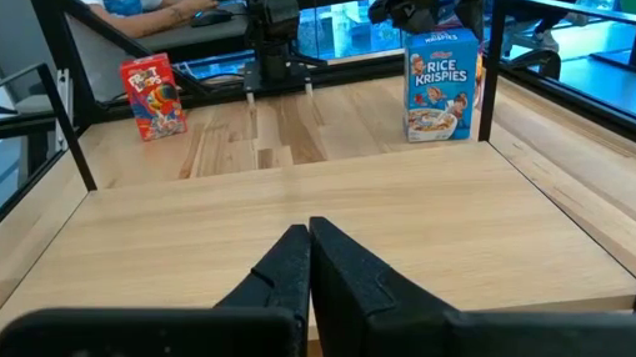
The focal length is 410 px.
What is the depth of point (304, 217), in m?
0.327
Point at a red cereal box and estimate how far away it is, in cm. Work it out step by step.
Location: (146, 74)
Edges: (143, 59), (163, 136)
Apparent span = √((163 − 143)² + (136 − 59)²) = 80 px
Physical span ≈ 12.3 cm
Depth = focal length × physical span / apparent span = 410 × 12.3 / 80 = 63.0 cm
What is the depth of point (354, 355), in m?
0.066
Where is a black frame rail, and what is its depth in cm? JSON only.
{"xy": [510, 1], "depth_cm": 32.2}
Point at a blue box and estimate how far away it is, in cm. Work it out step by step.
Location: (441, 53)
Edges: (441, 31), (441, 139)
Apparent span = 139 − 31 = 108 px
Physical span ≈ 12.7 cm
Depth = focal length × physical span / apparent span = 410 × 12.7 / 108 = 48.2 cm
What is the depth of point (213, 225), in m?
0.337
